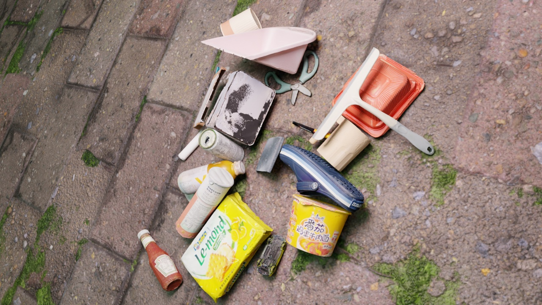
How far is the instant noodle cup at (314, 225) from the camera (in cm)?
88.6
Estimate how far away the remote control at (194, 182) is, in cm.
112.9
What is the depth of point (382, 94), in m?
0.901
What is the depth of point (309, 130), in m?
1.015
